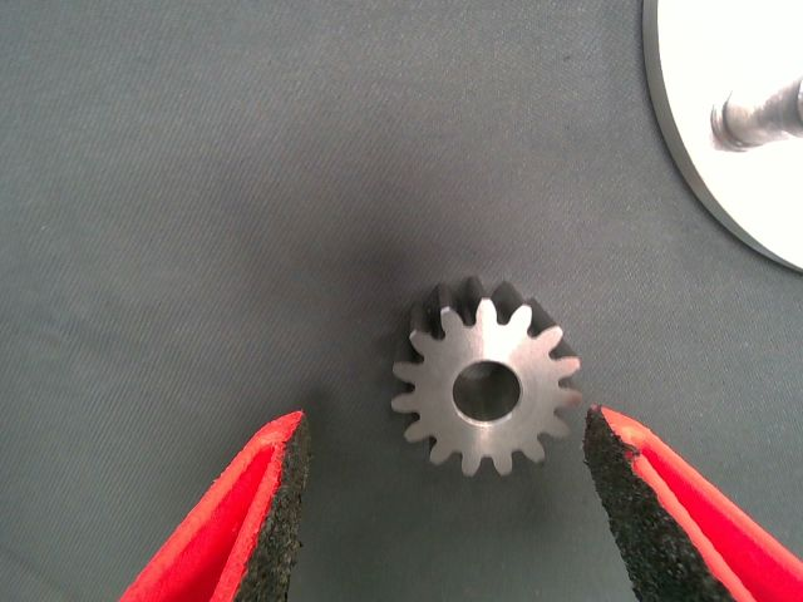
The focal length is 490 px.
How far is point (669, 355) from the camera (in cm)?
12.6
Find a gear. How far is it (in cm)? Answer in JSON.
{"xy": [474, 354], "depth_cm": 10.2}
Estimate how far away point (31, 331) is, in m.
0.130
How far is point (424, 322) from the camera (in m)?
0.110
